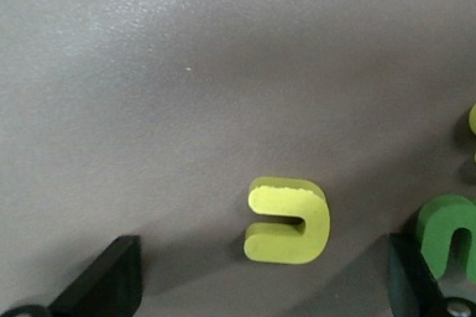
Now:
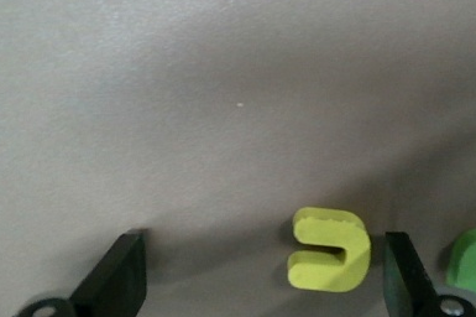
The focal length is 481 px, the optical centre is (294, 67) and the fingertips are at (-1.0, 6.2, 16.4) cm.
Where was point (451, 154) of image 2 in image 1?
[419, 120]
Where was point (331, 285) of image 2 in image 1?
[290, 256]
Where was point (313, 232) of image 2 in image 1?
[268, 201]
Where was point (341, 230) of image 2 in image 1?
[298, 199]
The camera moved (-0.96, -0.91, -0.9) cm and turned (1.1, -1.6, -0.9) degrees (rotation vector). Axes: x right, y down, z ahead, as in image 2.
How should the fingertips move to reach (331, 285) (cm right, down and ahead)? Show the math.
Same point in image 1: (290, 256)
Lens distortion: small
Without the rotation = (290, 256) rotated by (-1.1, 1.6, 0.9) degrees = (300, 267)
Disparity in x = 300 − 331 = -31 px
Pixels from centre = 300 − 294 = 6 px
Depth = (focal length × move right − pixels from centre × move ahead) ÷ disparity = (481 × (-0.96) − 6 × (-0.9)) ÷ (-31) = (-461.76 − (-5.4)) ÷ (-31) = -456.36 ÷ (-31) = 14.7 cm
Right of the camera = (x − centre x) × depth ÷ focal length = (331 − 294) × 14.7 ÷ 481 = 1.1 cm
Down from the camera = (y − centre y) × depth ÷ focal length = (285 − 67) × 14.7 ÷ 481 = 6.7 cm
From the fingertips = (right, down, depth) − fingertips = (1.1, 6.7, 14.7) − (-1.0, 6.2, 16.4) = (2.1, 0.5, -1.7) cm
Would closing now pinch that exact spot? maybe
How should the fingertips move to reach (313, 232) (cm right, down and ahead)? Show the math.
Same point in image 1: (268, 201)
Lens distortion: small
Without the rotation = (268, 201) rotated by (-1.1, 1.6, 0.9) degrees = (279, 211)
Disparity in x = 279 − 313 = -34 px
Pixels from centre = 279 − 294 = -15 px
Depth = (focal length × move right − pixels from centre × move ahead) ÷ disparity = (481 × (-0.96) − (-15) × (-0.9)) ÷ (-34) = (-461.76 − 13.5) ÷ (-34) = -475.26 ÷ (-34) = 14.0 cm
Right of the camera = (x − centre x) × depth ÷ focal length = (313 − 294) × 14.0 ÷ 481 = 0.6 cm
Down from the camera = (y − centre y) × depth ÷ focal length = (232 − 67) × 14.0 ÷ 481 = 4.8 cm
From the fingertips = (right, down, depth) − fingertips = (0.6, 4.8, 14.0) − (-1.0, 6.2, 16.4) = (1.6, -1.4, -2.4) cm
Would closing now pinch that exact spot? maybe
